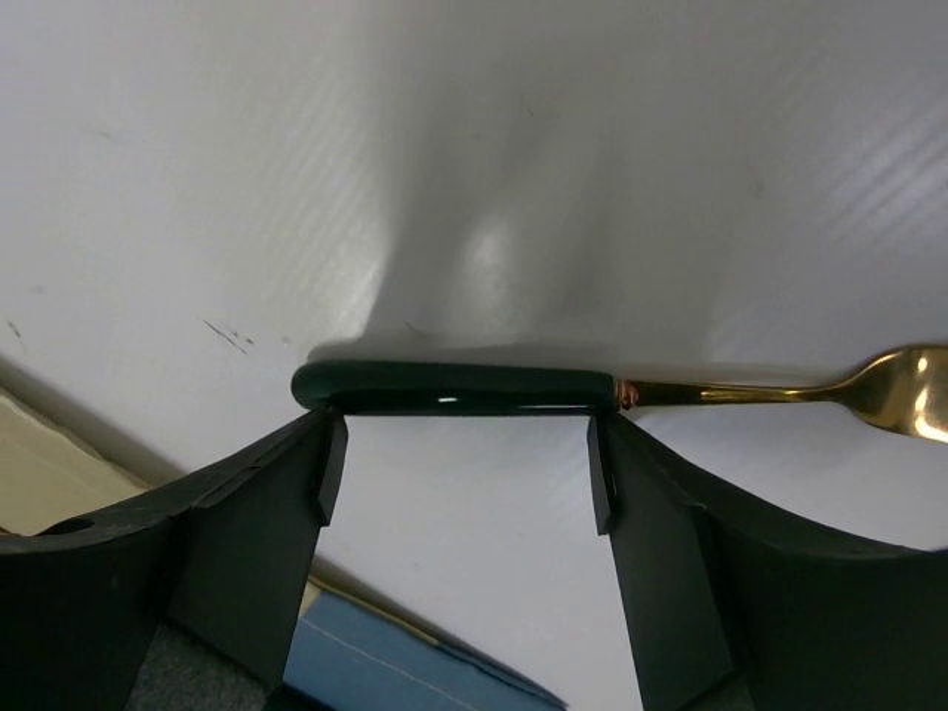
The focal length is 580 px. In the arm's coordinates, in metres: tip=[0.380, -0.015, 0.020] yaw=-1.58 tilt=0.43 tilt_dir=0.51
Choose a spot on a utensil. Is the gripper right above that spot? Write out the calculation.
Utensil: pixel (896, 393)
Spot straight below the gripper: (465, 423)
Error right in the image ~ 0.099 m
Error up in the image ~ 0.017 m
Image right, in the arm's axes = (cos(yaw), sin(yaw)) = (cos(-1.58), sin(-1.58)) = (-0.009, -1.000)
Image up, in the arm's axes = (-sin(yaw), cos(yaw)) = (1.000, -0.009)
Move = error right * image right + error up * image up = 0.099 * (-0.009, -1.000) + 0.017 * (1.000, -0.009) = (0.016, -0.099) m
New position = tip + move = (0.380, -0.015) + (0.016, -0.099) = (0.396, -0.114) m
Distance to move = sqrt(0.016**2 + (-0.099)**2) = 0.100 m
Lined up (within 0.02 m)? 0.100 >= 0.02, so no
